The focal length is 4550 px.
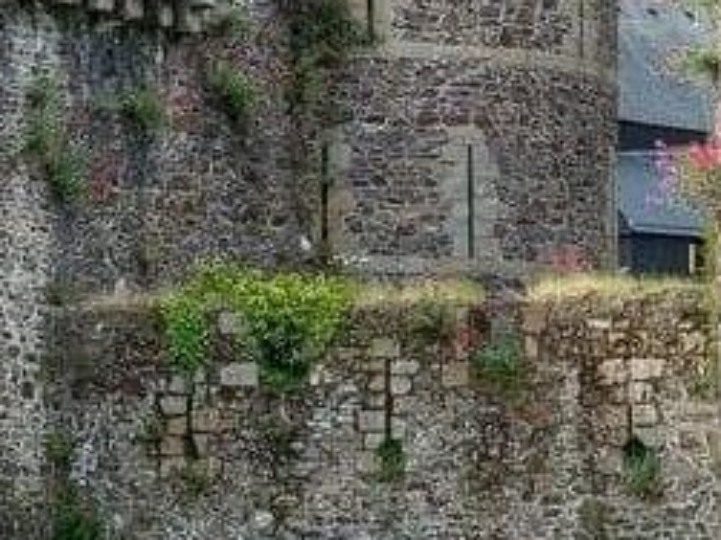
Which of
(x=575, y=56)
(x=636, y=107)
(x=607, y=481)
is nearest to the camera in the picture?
(x=607, y=481)

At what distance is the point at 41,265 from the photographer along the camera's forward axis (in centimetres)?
3384

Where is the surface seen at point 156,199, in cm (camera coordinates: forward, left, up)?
(3520, 158, 54)

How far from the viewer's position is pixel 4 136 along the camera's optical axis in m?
33.6

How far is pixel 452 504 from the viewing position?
3246 centimetres

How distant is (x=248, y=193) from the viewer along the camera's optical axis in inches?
1431

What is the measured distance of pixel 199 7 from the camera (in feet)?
117

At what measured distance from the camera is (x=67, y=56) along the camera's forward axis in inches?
1353

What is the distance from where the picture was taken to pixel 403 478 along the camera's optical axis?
32.6m

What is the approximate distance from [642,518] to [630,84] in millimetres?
29671

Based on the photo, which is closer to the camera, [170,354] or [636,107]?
[170,354]

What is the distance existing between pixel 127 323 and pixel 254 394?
1237 millimetres

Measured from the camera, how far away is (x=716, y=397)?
31.7 metres

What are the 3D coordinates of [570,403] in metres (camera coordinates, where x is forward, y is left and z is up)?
(32.30, -1.49, -0.95)

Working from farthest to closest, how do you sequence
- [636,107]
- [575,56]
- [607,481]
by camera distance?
[636,107]
[575,56]
[607,481]

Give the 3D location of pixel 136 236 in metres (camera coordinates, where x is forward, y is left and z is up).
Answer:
(34.91, 1.72, 0.25)

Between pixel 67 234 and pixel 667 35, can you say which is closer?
pixel 67 234

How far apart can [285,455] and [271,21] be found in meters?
5.14

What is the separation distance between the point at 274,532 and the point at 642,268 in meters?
28.3

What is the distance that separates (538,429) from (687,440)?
1157mm

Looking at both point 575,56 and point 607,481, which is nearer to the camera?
point 607,481

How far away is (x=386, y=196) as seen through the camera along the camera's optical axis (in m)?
37.3

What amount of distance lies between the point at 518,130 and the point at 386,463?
5716mm
